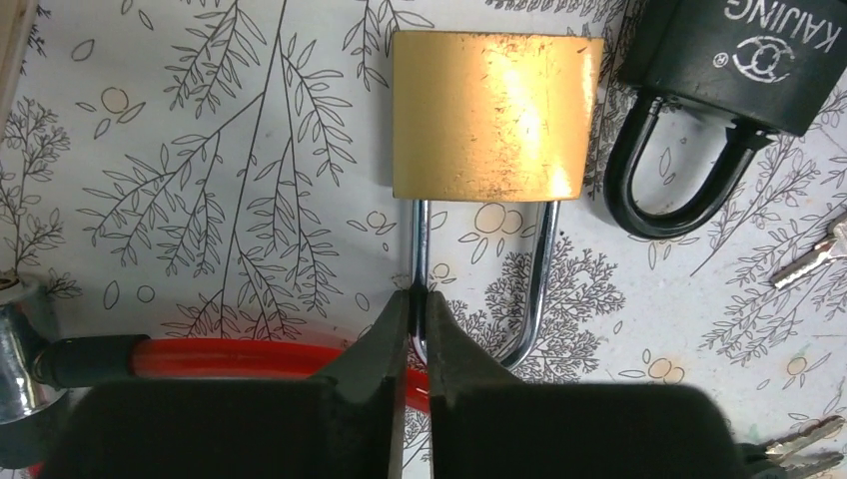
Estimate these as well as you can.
Operator: Does the end effector have to travel left to line up with the brass padlock at (495, 90)? Write 1 for yes and 0 for no.
Robot: 0
Operator: Determine whether the small silver key at (827, 249) is within 62 mm of the end-effector fingertips. Write 1 for yes and 0 for no.
Robot: 0
Operator: Could you work out how far sideways the hand has to go to line up with the black padlock at (739, 57)?
Robot: Right 80 mm
